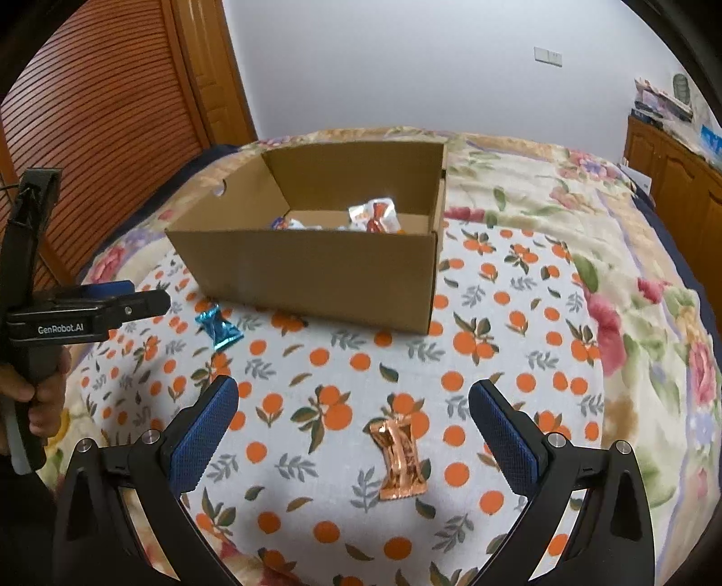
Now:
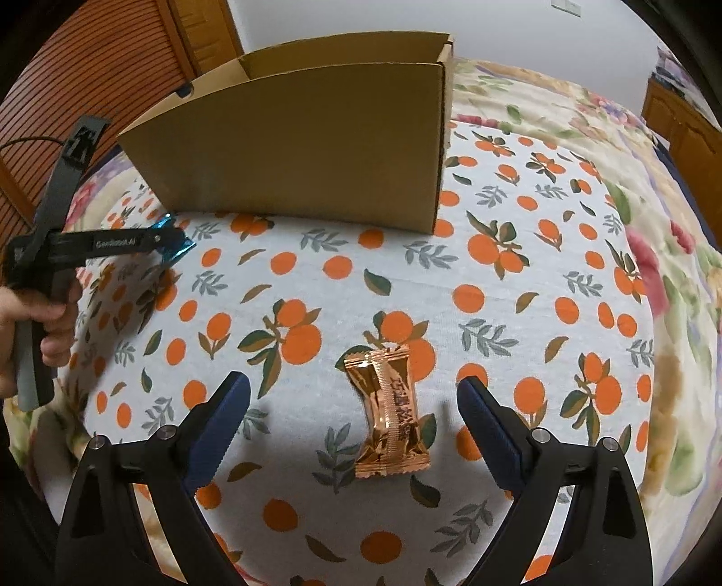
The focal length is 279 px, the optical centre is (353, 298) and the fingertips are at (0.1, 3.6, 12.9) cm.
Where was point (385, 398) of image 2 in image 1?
[397, 450]
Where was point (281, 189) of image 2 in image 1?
[315, 300]
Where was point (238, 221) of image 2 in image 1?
[277, 318]
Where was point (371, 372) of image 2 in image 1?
[387, 434]
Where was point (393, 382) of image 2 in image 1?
[402, 439]
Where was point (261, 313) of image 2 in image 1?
[306, 395]
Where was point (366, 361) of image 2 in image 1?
[384, 427]
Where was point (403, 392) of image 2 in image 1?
[408, 446]
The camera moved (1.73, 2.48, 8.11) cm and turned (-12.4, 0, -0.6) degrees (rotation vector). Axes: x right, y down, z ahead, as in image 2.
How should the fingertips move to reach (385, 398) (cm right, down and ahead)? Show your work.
Same point in image 1: (397, 450)
Lens distortion: too large to triangulate
Estimated depth ≈ 13.0 cm
Right of the camera ≈ 1.6 cm
Down from the camera ≈ 4.9 cm
From the fingertips = (right, down, depth) - fingertips = (1.6, 4.9, 13.0) - (0.1, 3.6, 12.9) = (1.5, 1.3, 0.1) cm
Between the fingers? maybe
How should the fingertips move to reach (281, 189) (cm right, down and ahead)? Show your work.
Same point in image 1: (315, 300)
Lens distortion: too large to triangulate
Estimated depth ≈ 19.6 cm
Right of the camera ≈ -5.5 cm
Down from the camera ≈ -8.4 cm
From the fingertips = (right, down, depth) - fingertips = (-5.5, -8.4, 19.6) - (0.1, 3.6, 12.9) = (-5.6, -12.0, 6.7) cm
Between the fingers? no
